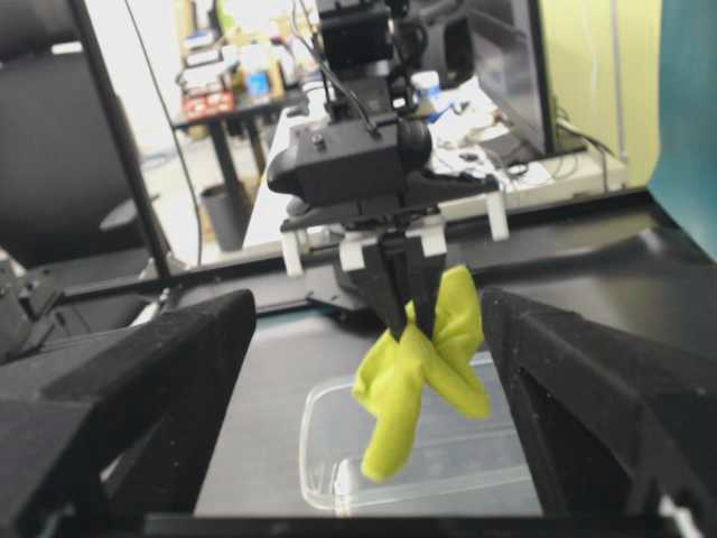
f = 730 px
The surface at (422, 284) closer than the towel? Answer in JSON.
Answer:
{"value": false}
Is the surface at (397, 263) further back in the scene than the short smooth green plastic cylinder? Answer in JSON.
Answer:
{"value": null}
